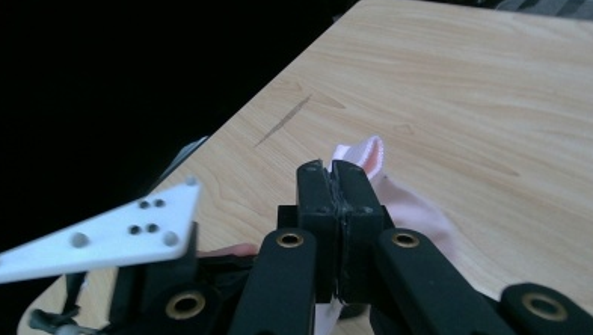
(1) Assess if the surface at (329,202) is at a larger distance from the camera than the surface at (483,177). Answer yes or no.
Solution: no
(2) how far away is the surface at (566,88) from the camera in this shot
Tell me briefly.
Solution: Maybe 27 centimetres.
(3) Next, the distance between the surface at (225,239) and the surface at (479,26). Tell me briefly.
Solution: 35 centimetres or so.
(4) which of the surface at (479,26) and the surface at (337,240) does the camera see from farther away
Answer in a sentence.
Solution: The surface at (479,26) lies farther out.
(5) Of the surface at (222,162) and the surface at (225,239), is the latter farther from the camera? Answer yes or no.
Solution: no
